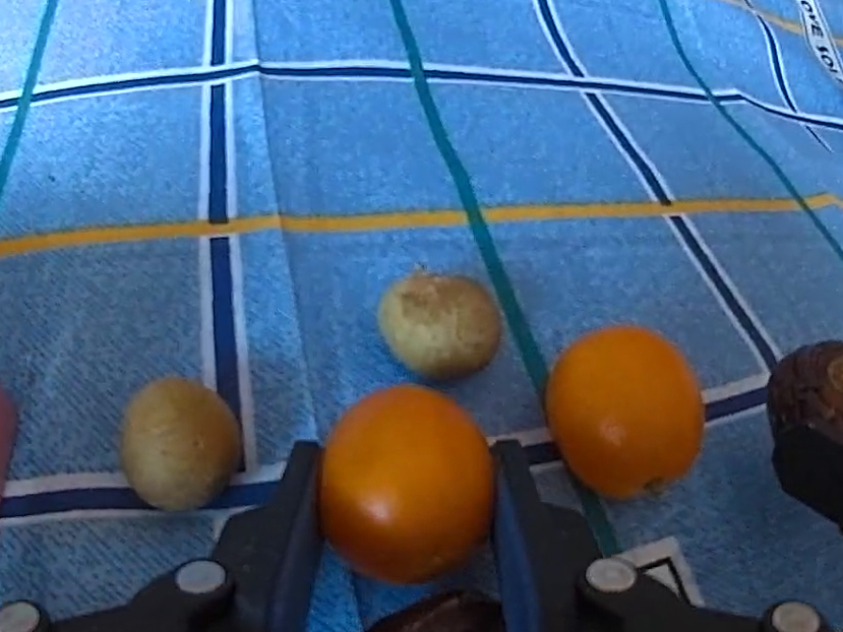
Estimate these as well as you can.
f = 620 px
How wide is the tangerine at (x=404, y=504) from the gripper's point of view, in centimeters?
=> Approximately 3.1 cm
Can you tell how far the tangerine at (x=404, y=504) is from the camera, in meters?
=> Approximately 0.099 m
